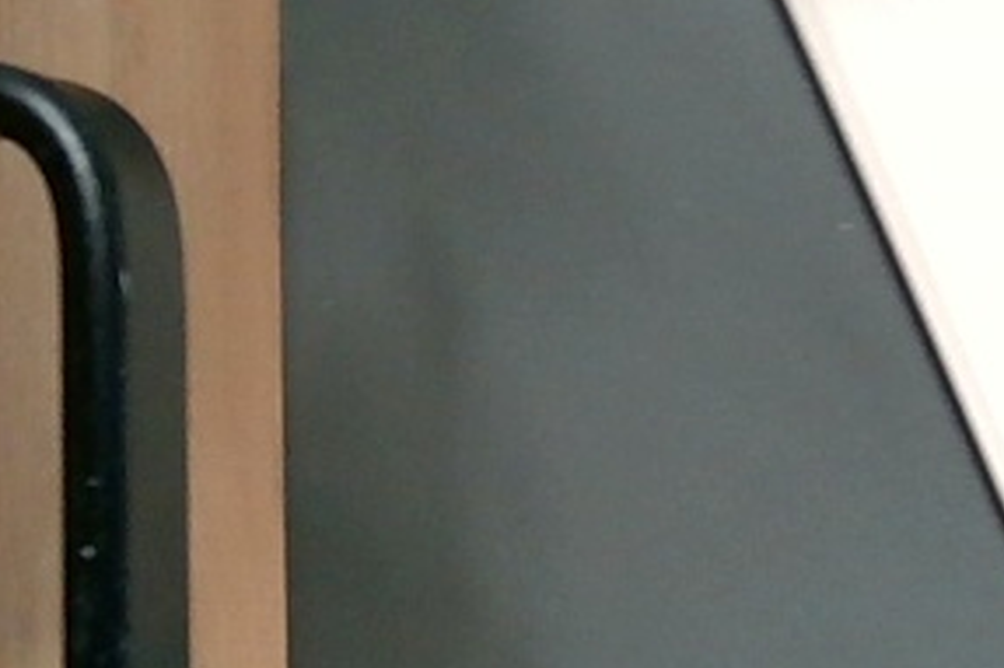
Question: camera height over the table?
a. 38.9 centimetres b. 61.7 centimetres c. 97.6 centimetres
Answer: a

